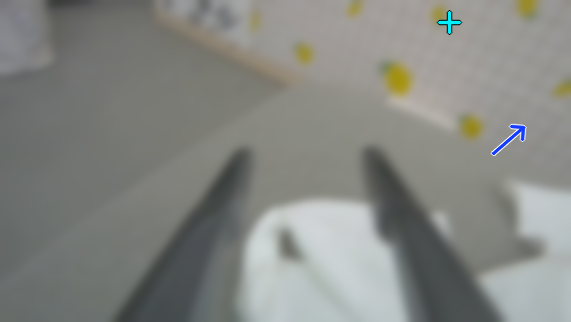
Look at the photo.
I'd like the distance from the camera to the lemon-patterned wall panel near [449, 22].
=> 73.4 cm
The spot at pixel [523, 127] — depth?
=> 77.0 cm
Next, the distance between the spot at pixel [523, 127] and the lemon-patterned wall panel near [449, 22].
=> 36.2 cm
